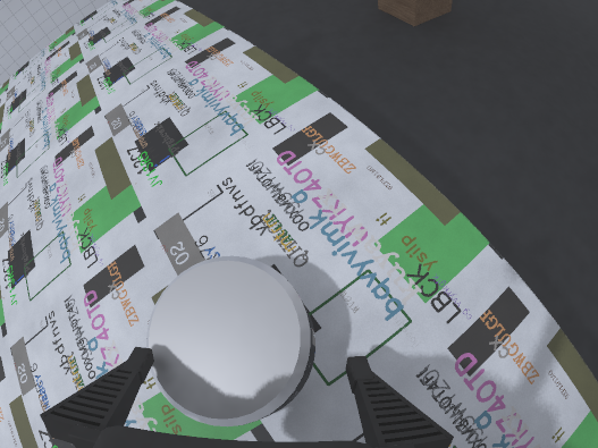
Only counting the approach direction, pixel (139, 144) is forward of the fingertip plane by 0.157m.
Of the can and pixel (362, 286), the one the claw is nearest to is the can.
To line the gripper up with pixel (81, 83), it needs to move 0.245m left.
